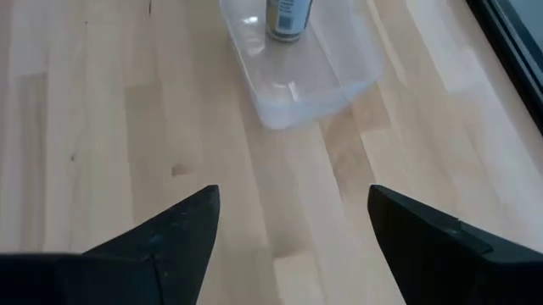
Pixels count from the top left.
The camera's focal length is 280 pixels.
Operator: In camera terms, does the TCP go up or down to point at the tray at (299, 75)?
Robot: Seen from the hand camera, aiming at the tray at (299, 75) calls for a shift up.
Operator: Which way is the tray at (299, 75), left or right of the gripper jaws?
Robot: Relative to the gripper, the tray at (299, 75) is on the right.
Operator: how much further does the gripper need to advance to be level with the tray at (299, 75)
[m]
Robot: Along where the gripper points, the separation between its tips and the tray at (299, 75) is 0.290 metres.
